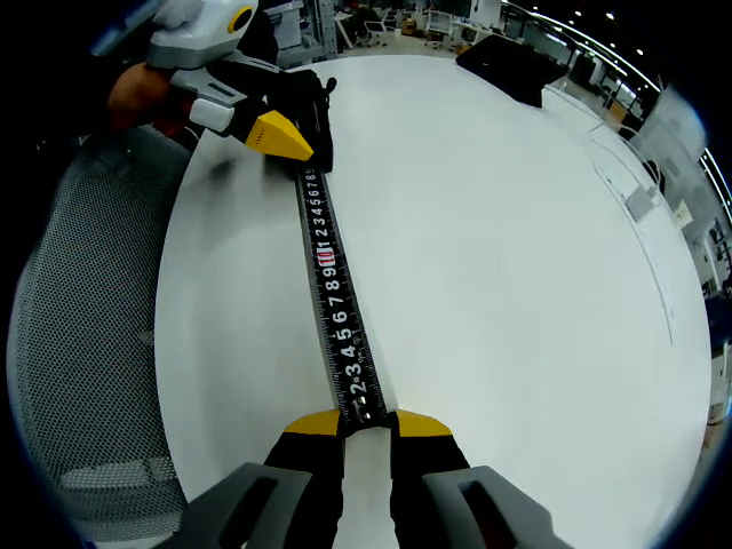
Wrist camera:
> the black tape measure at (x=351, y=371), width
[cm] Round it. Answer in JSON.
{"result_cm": 2}
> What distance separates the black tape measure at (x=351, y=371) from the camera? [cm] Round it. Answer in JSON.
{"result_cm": 11}
